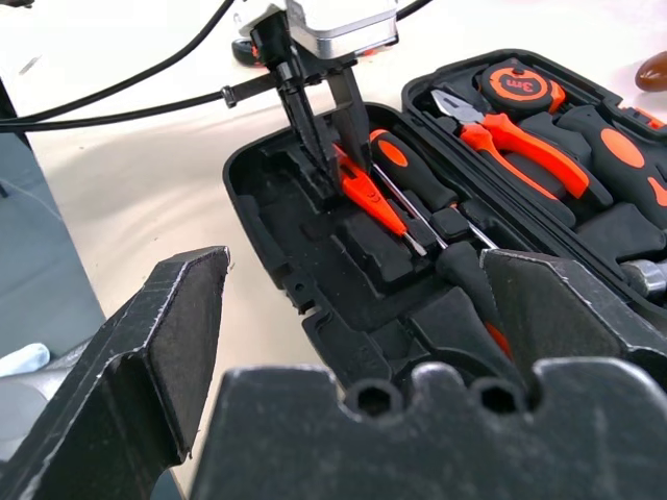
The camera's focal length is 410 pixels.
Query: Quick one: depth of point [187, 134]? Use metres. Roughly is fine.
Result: 0.34 metres
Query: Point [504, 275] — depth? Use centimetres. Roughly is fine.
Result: 9 centimetres
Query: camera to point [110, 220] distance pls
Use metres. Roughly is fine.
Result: 0.29 metres
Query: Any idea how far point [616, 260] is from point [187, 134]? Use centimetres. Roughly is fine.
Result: 32 centimetres
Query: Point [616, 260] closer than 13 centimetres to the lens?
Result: No
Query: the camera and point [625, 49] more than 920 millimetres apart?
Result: No
